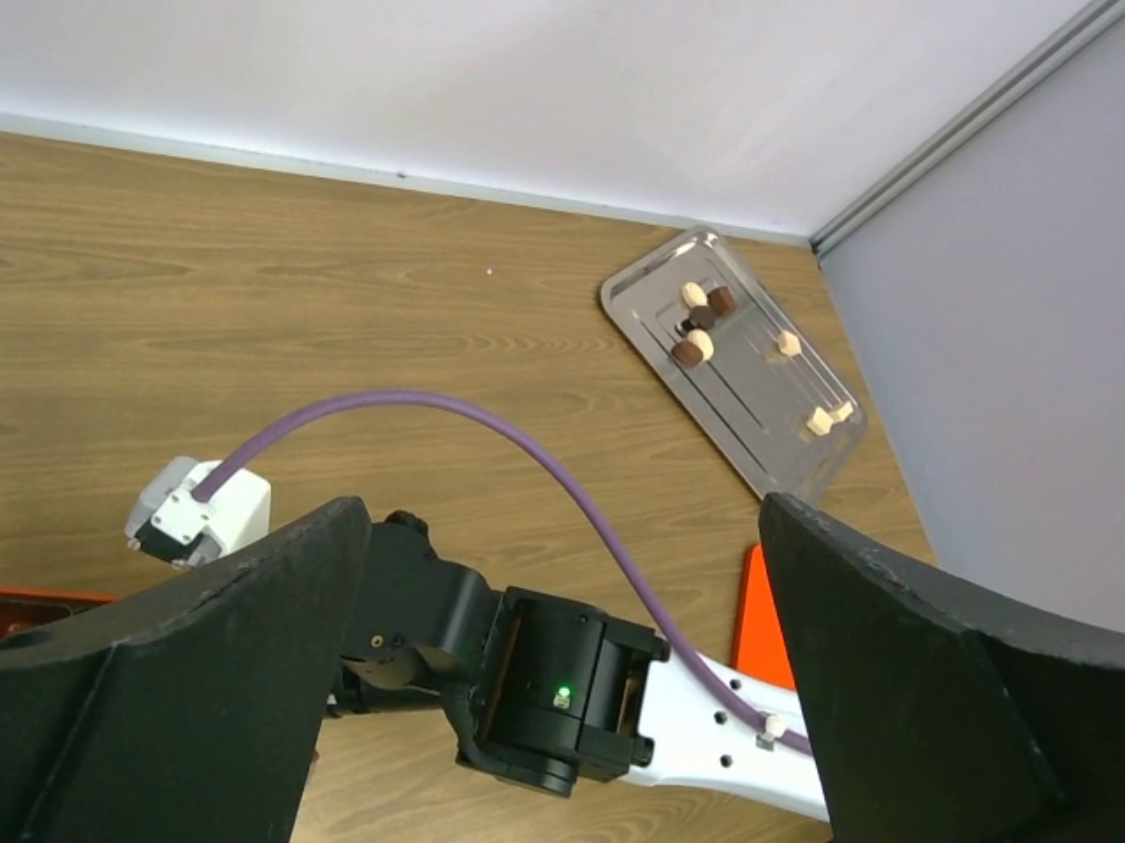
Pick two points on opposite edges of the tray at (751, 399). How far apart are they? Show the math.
True span ≈ 35.0 cm
Edges: (648, 255), (831, 476)
Span in pixels = sqrt((831 - 648)^2 + (476 - 255)^2) = 287 px
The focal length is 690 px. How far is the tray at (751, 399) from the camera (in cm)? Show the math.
Depth = focal length * true span / span in pixels = 690 * 35.0 / 287 = 84.1 cm
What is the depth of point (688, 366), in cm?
80.3
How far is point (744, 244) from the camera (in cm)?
97.1
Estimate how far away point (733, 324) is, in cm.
87.4
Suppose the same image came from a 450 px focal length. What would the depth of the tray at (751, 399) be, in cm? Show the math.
Depth = focal length * true span / span in pixels = 450 * 35.0 / 287 = 54.9 cm
